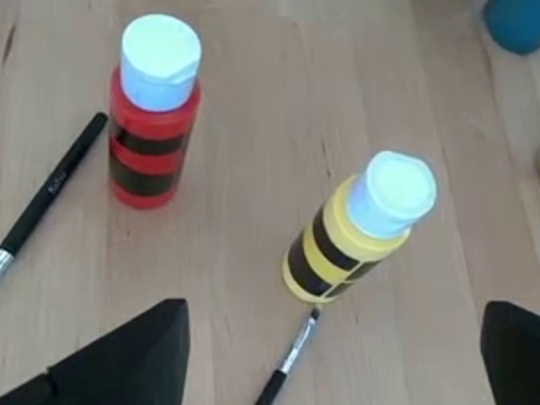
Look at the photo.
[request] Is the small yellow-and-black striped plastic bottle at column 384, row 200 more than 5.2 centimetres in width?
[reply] no
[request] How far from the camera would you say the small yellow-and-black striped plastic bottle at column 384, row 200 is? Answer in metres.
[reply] Depth: 0.202 metres.
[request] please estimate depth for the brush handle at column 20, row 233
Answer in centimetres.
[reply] Maybe 25.3 centimetres.
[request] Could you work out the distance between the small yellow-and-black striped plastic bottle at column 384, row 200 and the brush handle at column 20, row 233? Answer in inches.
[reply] I get 6.2 inches.
